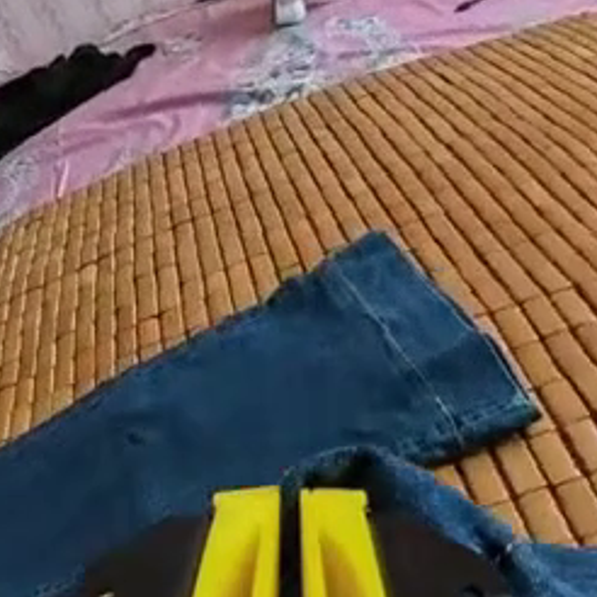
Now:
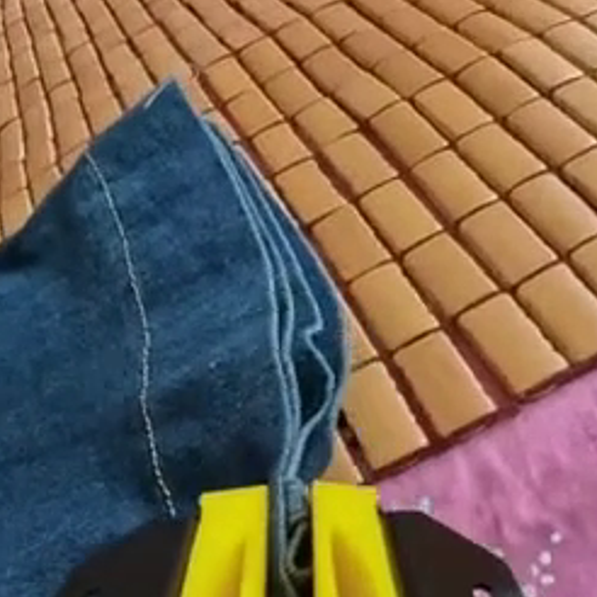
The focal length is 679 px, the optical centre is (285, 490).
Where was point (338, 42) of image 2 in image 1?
[571, 328]
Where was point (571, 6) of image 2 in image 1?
out of view
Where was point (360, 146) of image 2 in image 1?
[591, 432]
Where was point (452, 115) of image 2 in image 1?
out of view
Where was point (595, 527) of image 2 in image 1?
out of view
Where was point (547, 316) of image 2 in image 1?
out of view
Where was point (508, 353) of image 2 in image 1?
out of view
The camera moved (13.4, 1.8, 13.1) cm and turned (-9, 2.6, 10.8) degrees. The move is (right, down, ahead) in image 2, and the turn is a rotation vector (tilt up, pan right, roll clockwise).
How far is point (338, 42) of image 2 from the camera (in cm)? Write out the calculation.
Match in image 1: (571, 328)
Lens distortion: too large to triangulate
Depth by eye ~ 33.6 cm
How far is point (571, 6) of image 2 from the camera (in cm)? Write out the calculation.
Match in image 1: out of view, so can't triangulate
Depth by eye ~ 28.2 cm
